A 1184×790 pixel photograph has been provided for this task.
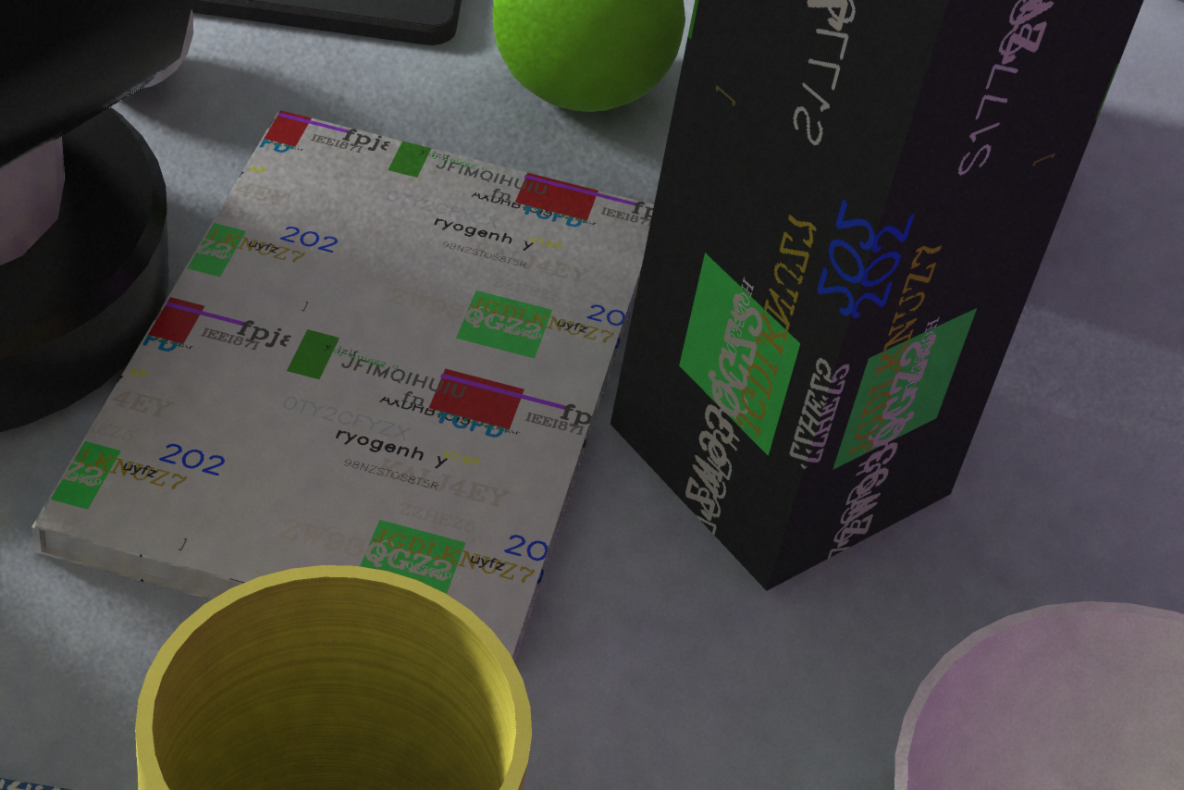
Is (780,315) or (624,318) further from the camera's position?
(624,318)

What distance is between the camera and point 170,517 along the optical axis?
51.1 centimetres

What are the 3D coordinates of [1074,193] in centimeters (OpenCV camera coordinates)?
(16.5, -6.9, 67.7)

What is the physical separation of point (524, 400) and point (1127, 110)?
0.29m

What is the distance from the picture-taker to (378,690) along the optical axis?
416 millimetres

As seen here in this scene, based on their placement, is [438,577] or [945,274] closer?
[945,274]

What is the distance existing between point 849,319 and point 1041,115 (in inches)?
2.52

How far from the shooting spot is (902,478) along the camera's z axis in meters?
0.54

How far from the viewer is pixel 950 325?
496 mm

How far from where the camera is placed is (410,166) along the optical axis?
623 millimetres

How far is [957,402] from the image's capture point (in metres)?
0.53

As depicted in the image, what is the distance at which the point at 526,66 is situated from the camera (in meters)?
0.65

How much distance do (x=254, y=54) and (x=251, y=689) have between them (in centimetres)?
32.1

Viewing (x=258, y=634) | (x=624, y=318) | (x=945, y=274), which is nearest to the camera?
(x=258, y=634)

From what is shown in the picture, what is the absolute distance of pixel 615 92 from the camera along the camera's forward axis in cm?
64.8

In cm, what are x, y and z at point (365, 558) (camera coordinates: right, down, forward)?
(-5.8, 4.2, 51.0)

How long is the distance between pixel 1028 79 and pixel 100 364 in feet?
0.86
